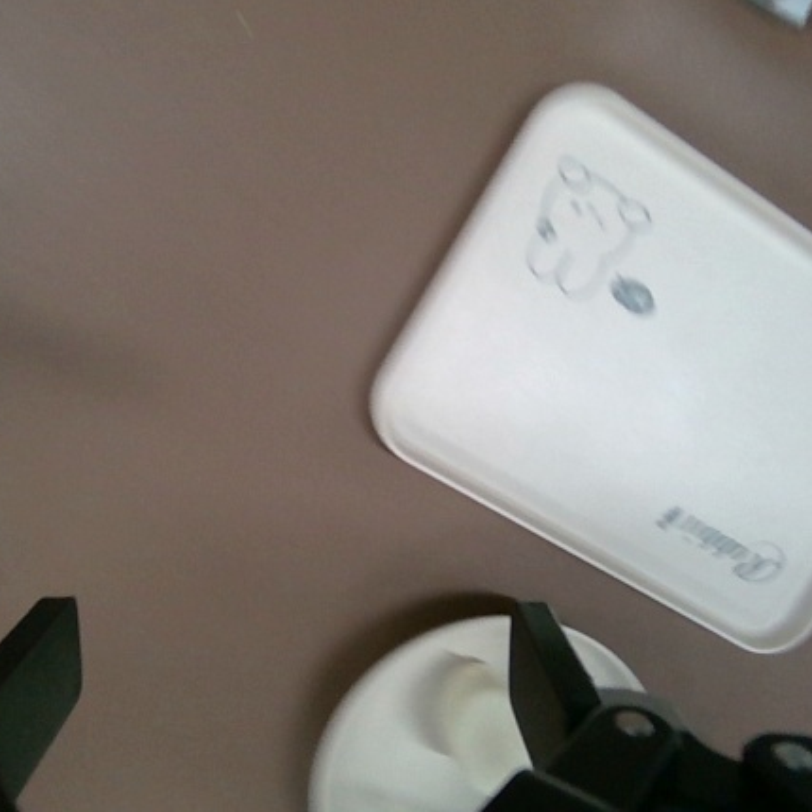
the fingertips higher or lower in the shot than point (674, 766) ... Higher
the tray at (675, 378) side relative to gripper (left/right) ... Right
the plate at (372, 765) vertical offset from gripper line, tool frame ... Down: 0.173 metres
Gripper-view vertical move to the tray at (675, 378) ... Up
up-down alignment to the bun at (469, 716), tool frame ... Down: 0.136 metres
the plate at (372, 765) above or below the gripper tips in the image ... Below
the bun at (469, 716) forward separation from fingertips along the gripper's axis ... 0.200 metres
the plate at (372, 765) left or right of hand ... Right
